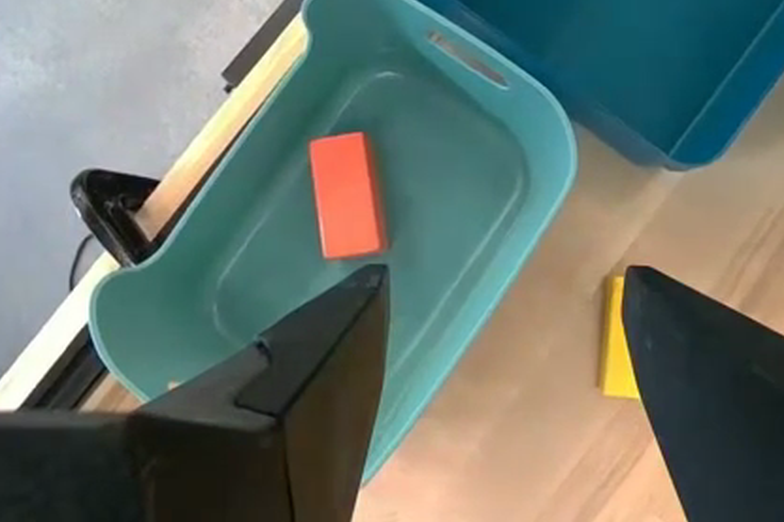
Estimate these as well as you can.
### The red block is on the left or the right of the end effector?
Left.

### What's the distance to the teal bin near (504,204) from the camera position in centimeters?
32.7 cm.

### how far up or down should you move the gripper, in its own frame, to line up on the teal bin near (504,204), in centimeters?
Down 6.4 cm.

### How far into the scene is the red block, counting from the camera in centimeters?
30.4 cm.

